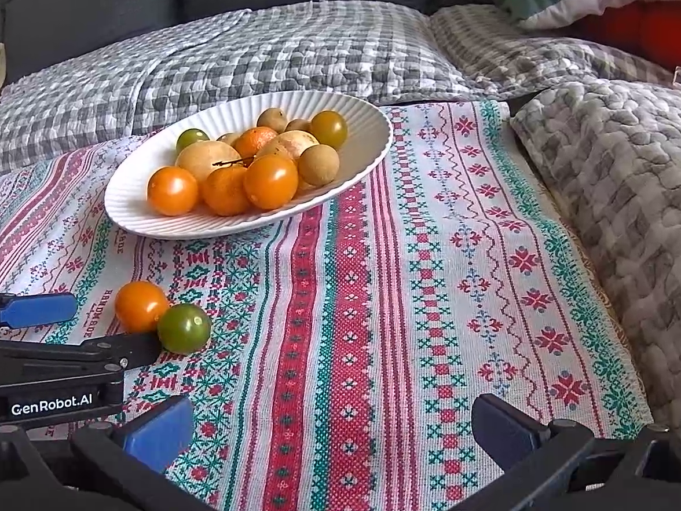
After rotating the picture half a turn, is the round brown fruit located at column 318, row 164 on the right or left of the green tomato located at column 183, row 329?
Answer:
Left
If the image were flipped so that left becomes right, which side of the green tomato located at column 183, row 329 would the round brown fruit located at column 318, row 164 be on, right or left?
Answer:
Left
